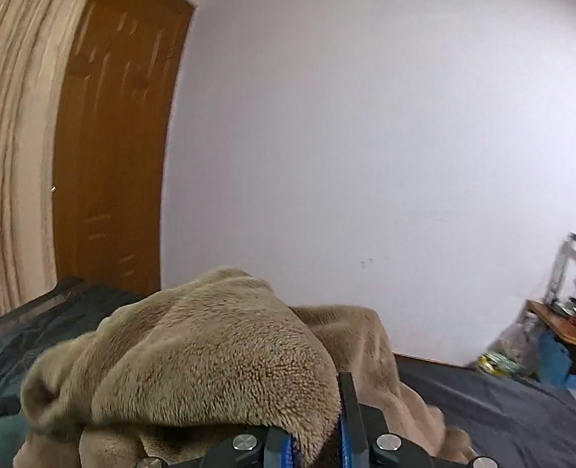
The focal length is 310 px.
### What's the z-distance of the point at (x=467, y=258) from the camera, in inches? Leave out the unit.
53.4

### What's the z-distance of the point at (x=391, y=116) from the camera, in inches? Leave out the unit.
52.3

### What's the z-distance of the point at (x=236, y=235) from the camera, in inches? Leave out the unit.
62.0

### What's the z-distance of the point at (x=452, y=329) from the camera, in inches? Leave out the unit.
55.9

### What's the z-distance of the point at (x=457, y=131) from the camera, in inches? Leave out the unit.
49.9

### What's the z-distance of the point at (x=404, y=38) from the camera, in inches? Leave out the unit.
49.0

